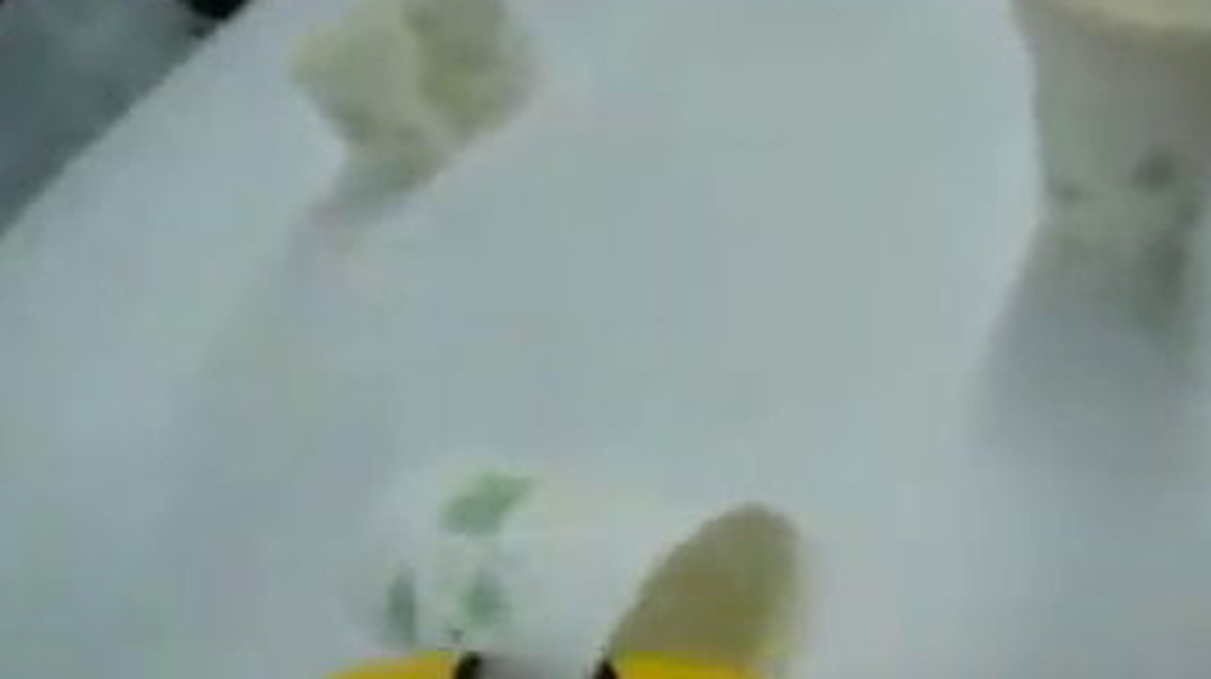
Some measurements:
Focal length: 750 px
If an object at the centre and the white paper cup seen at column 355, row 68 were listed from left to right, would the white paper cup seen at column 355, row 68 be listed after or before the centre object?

before

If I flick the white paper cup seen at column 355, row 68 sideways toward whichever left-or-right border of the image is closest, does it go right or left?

left

